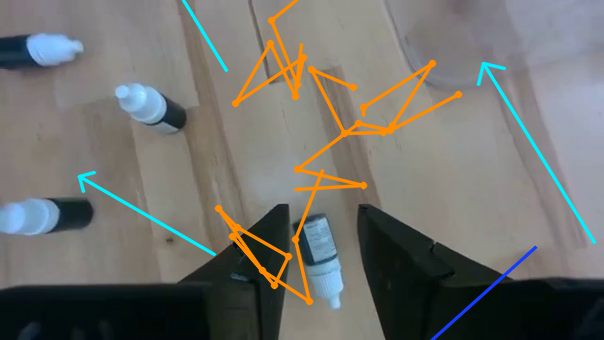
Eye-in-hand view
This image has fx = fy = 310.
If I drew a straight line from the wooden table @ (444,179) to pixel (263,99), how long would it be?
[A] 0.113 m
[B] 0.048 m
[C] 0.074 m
A
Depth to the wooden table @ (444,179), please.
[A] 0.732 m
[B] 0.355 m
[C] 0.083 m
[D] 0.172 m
D
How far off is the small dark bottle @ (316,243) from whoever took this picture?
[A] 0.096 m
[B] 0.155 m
B
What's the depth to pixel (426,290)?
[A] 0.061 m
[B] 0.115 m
A
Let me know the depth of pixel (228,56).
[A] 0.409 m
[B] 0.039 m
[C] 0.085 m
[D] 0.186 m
D
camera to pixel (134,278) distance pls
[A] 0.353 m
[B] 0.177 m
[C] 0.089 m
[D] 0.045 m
B
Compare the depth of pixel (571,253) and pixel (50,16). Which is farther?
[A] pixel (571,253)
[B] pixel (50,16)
B
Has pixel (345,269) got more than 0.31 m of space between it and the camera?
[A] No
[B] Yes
A
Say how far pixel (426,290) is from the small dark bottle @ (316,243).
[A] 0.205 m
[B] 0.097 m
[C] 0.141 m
B
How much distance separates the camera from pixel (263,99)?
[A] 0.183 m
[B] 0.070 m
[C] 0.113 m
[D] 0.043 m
A
